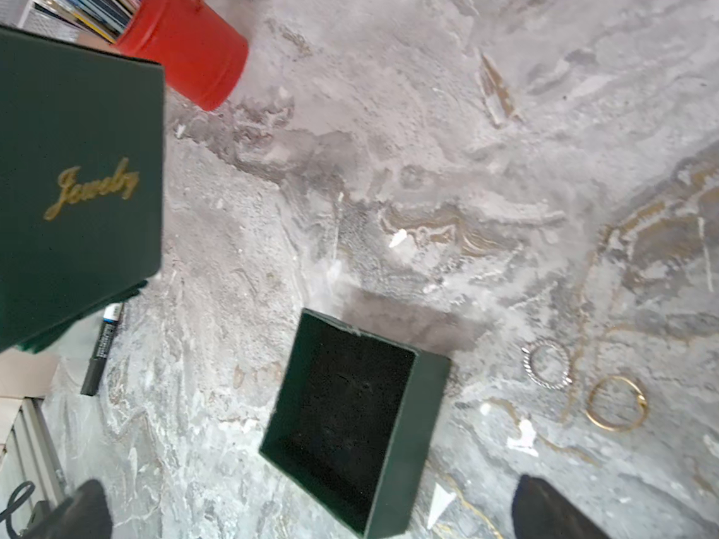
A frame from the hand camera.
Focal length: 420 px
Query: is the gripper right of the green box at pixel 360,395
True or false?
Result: false
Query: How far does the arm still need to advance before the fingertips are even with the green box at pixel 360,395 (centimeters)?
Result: about 10.9 centimeters
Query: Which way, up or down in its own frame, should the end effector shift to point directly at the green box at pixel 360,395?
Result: down
